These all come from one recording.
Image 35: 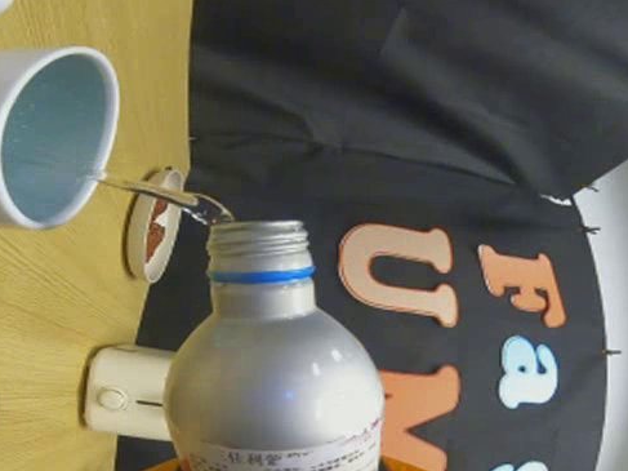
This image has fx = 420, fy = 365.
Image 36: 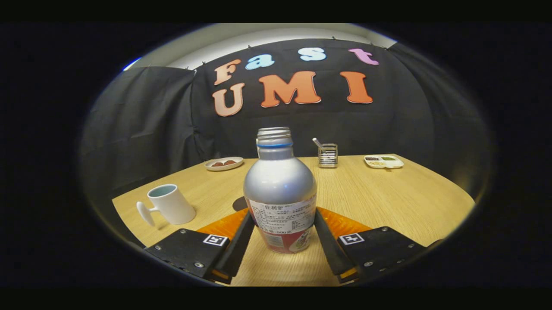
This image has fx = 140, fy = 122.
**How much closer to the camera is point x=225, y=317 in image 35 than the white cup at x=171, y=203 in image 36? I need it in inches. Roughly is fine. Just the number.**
4

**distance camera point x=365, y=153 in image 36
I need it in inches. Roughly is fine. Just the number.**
30

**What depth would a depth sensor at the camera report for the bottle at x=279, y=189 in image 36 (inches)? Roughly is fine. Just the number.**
4

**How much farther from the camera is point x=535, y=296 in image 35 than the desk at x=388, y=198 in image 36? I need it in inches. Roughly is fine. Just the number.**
29

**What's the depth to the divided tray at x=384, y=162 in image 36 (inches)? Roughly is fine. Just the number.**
19

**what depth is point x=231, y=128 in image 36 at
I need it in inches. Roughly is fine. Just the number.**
38

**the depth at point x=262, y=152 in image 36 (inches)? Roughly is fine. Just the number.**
4

